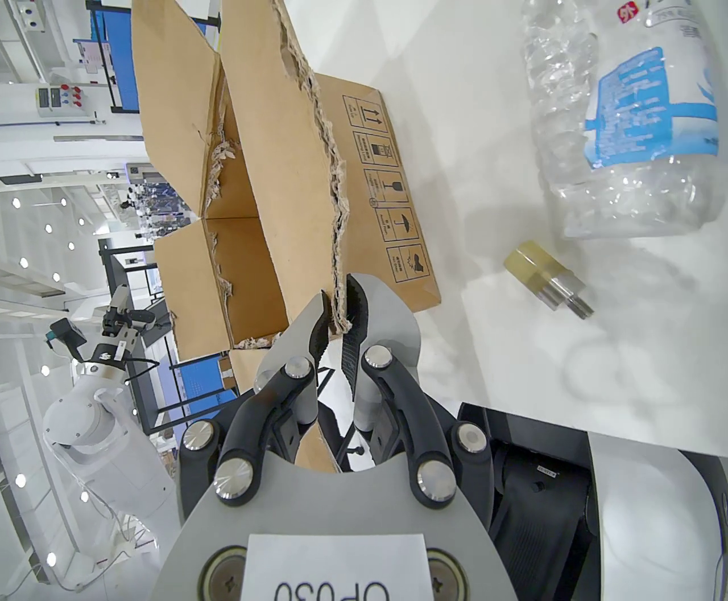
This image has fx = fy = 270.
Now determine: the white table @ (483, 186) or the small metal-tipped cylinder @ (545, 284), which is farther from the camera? The white table.
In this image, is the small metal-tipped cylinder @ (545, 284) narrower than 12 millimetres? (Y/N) N.
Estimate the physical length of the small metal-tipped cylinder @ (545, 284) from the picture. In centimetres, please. About 6.2 centimetres.
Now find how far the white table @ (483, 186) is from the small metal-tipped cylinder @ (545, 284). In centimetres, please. About 9.2 centimetres.
